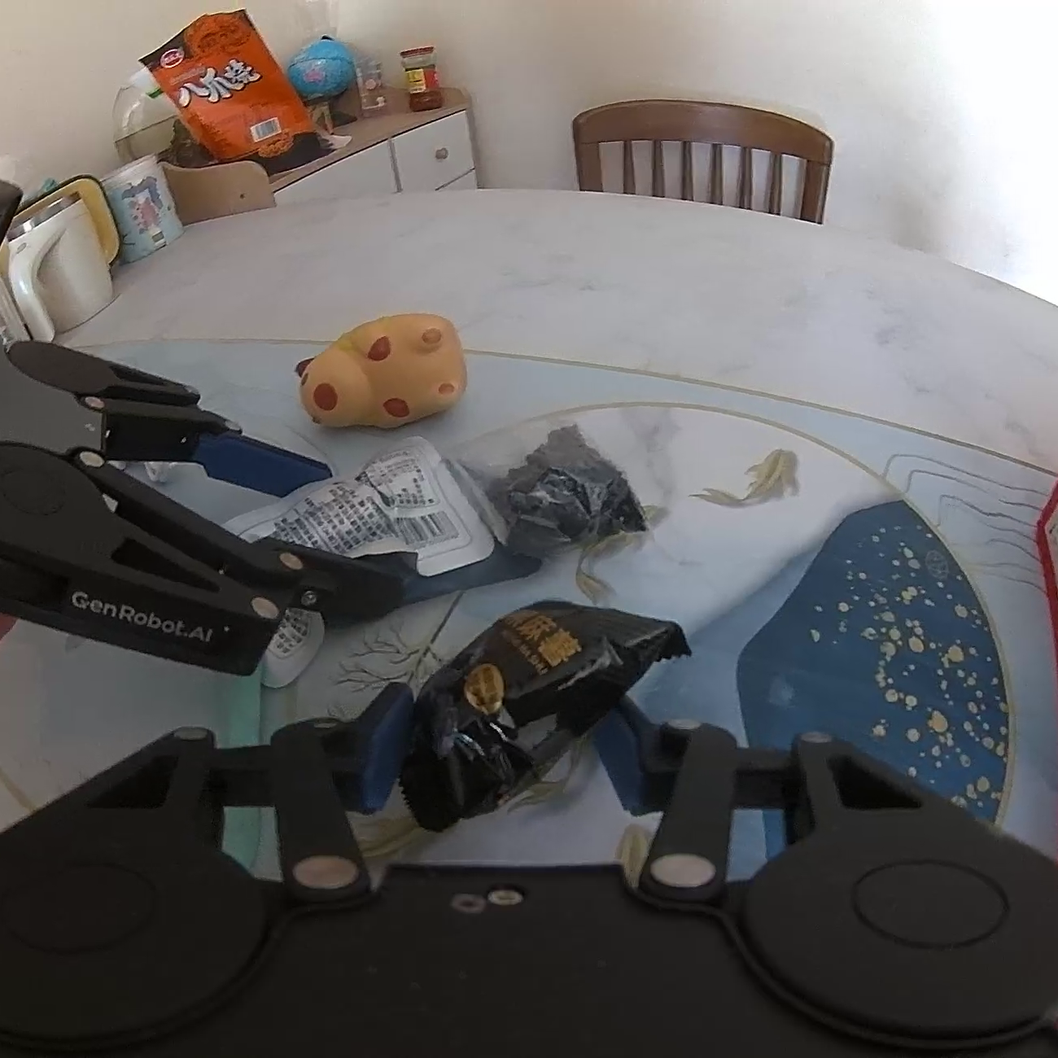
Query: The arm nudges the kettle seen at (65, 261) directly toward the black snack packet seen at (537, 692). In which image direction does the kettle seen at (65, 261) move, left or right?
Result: right
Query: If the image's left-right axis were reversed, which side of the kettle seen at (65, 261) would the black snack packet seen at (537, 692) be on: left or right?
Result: left
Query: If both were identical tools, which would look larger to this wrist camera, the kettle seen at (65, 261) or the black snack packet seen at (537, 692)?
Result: the black snack packet
